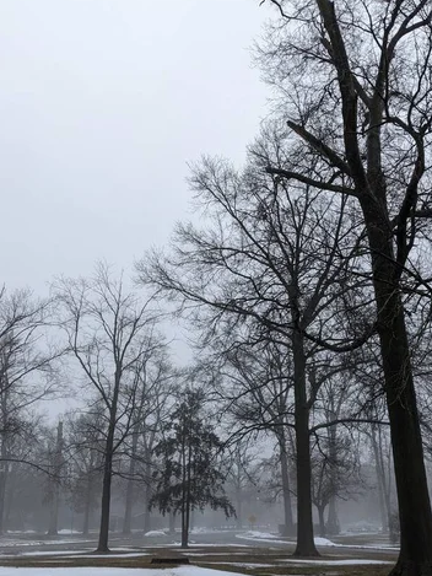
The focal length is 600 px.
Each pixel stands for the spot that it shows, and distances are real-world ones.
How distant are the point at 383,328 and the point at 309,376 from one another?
10815mm

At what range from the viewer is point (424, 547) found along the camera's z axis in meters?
10.9

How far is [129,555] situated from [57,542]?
82.1 feet

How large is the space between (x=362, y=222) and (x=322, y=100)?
271 centimetres

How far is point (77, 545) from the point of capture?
115 feet

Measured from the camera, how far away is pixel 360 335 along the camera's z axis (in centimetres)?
1028

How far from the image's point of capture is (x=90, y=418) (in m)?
48.5

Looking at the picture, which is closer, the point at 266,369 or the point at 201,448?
the point at 266,369

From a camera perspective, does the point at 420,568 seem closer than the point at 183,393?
Yes

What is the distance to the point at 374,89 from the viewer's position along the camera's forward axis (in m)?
8.70

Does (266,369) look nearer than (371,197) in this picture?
No

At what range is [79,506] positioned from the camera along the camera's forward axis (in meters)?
58.0

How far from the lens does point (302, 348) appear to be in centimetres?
1919

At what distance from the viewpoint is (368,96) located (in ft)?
40.4

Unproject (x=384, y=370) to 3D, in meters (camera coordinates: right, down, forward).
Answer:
(2.97, 1.45, 10.66)

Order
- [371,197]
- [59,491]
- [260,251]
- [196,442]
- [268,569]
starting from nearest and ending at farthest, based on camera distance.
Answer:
[371,197], [268,569], [260,251], [196,442], [59,491]

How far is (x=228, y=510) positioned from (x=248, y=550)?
5798 millimetres

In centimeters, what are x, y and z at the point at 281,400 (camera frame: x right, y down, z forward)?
(290, 500, 2664)

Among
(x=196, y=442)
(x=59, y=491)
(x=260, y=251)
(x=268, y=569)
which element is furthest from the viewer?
(x=59, y=491)

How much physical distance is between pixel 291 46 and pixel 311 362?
34.6 feet

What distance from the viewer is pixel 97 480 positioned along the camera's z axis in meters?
54.5

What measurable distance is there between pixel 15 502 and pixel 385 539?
3957 centimetres

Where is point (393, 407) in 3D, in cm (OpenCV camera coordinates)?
(339, 228, 1156)
